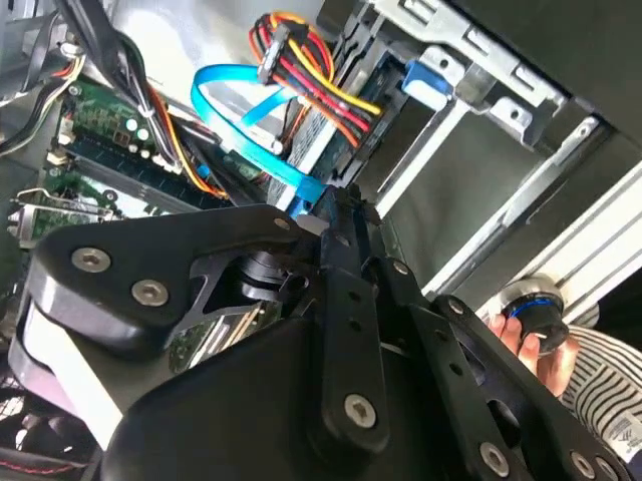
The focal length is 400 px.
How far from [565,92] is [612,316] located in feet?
2.28

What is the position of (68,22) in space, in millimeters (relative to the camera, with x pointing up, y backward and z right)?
(99, -179, -114)

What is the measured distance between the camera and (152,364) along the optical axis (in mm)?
70

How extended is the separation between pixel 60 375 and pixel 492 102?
158mm

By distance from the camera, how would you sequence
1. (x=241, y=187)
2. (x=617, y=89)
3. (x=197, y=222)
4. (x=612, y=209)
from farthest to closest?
(x=612, y=209) → (x=241, y=187) → (x=617, y=89) → (x=197, y=222)

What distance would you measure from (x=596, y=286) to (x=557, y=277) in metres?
0.05

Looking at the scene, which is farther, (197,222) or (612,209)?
(612,209)

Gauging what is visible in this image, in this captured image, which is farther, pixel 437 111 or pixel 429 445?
pixel 437 111

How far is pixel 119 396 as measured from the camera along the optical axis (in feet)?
0.20

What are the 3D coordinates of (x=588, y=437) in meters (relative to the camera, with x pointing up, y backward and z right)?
(-0.044, -0.086, 0.059)

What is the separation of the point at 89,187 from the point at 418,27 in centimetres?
29.3

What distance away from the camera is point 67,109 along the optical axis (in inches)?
11.09

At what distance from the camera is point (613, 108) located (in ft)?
0.45

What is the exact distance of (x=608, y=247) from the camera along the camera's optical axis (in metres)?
0.39

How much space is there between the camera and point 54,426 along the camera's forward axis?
0.31m

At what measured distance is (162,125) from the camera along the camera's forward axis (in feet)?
0.78

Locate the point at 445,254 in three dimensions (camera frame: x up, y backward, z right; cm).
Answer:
(-0.9, -22.9, 7.3)

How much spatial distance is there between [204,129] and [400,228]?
0.15m

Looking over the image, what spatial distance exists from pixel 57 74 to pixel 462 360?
28.8 cm

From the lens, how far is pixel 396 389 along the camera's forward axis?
0.08 metres

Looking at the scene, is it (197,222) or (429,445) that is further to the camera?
(197,222)

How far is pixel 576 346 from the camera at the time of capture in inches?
16.16

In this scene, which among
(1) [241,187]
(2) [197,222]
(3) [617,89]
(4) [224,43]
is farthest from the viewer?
(4) [224,43]
